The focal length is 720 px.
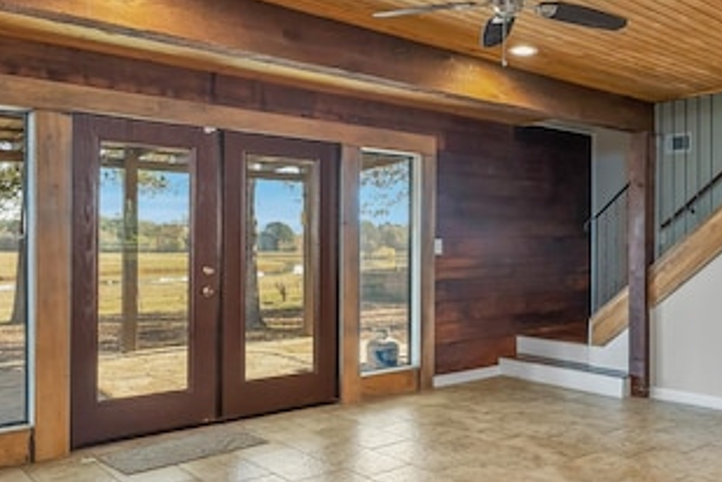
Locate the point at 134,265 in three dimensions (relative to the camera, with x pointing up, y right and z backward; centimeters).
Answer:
(-18, -153, -552)

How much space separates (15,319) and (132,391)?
0.87 m

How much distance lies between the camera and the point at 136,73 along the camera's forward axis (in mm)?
5383

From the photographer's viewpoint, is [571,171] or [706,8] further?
[571,171]

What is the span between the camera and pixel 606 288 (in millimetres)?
7702

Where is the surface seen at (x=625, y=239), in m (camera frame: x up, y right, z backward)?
(0.01, 2.92, -7.59)

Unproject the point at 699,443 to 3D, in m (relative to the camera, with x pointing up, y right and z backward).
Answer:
(-1.38, 2.30, -4.56)

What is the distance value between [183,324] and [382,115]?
2391 mm

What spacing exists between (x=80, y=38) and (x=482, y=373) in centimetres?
444

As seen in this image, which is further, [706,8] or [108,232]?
[108,232]

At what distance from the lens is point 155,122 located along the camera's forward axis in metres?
5.51

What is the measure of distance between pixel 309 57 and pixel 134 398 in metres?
2.79

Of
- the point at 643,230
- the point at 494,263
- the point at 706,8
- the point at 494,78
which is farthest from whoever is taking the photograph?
the point at 494,263

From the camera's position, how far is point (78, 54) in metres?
5.18

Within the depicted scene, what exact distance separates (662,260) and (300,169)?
10.4 feet

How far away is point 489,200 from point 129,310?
3.47 m

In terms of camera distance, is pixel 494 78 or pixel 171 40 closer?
pixel 171 40

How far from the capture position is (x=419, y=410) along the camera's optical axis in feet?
19.4

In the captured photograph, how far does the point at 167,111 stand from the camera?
5470 mm

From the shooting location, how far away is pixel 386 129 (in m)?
6.46

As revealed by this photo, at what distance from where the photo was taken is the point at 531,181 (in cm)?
756

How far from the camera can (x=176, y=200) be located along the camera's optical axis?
18.6 ft

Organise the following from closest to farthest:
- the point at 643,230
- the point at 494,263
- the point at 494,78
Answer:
the point at 494,78 < the point at 643,230 < the point at 494,263
